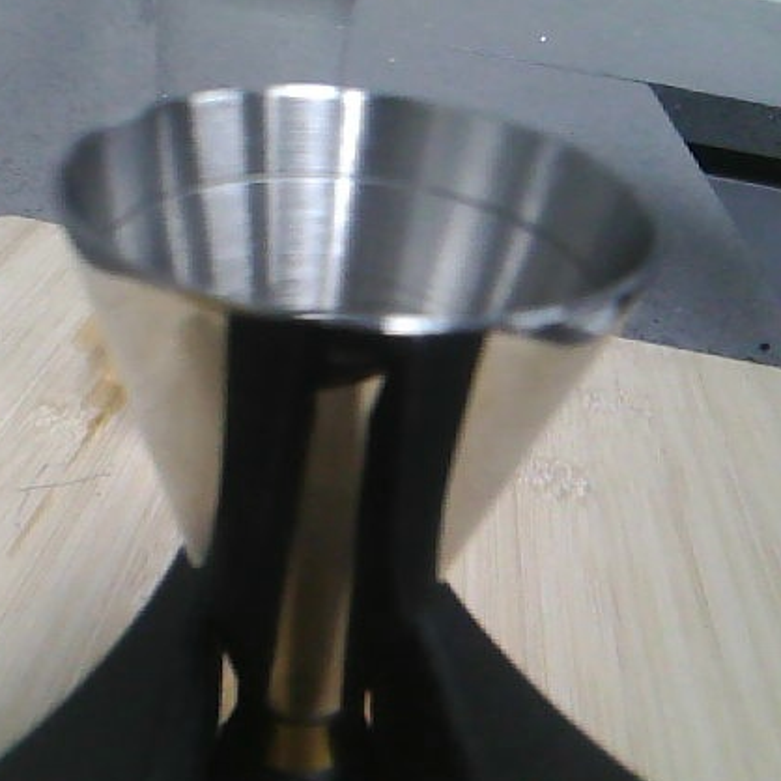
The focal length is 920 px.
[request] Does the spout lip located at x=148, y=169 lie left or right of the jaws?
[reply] left
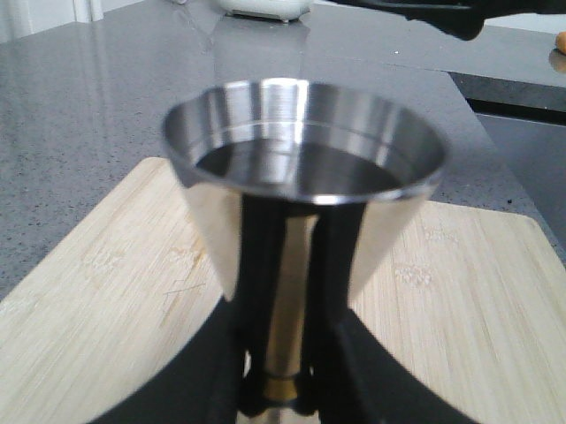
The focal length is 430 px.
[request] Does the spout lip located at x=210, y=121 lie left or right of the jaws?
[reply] left
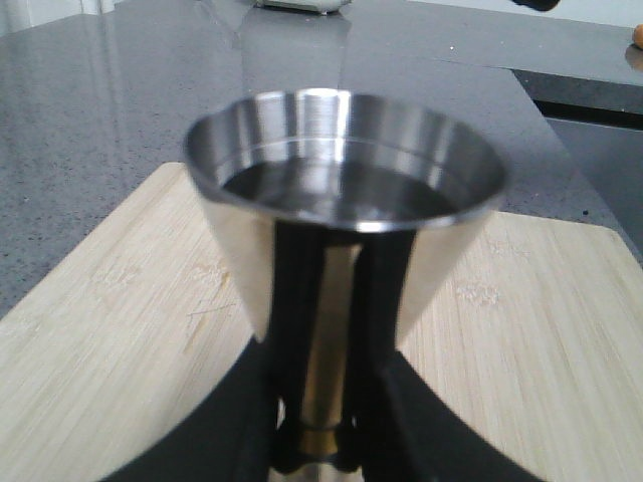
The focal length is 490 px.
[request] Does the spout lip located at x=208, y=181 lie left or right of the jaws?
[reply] left
